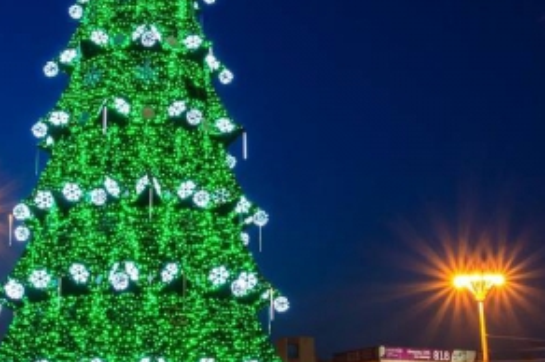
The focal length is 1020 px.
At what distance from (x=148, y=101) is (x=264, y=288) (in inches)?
220

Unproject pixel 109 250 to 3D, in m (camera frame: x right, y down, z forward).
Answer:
(-3.94, 1.67, 24.50)

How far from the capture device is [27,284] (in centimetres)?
2483

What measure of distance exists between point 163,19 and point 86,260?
22.8 feet

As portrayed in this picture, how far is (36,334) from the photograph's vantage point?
24189 millimetres

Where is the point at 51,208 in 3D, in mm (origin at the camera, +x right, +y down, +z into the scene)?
(-5669, 687, 25960)

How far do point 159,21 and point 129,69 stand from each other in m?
1.61

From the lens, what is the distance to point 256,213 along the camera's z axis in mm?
27032

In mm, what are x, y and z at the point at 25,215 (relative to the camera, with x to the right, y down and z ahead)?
(-6330, 877, 25916)

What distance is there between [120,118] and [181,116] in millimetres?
1576

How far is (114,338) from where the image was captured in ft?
78.3

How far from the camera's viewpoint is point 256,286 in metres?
25.3

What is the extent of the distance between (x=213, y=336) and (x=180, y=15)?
8.81 m

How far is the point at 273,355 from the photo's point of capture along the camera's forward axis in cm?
2528

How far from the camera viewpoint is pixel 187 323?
24348 millimetres

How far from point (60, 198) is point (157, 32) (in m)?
5.04

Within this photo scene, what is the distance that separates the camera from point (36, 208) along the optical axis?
25853 millimetres

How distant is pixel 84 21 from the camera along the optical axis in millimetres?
27414
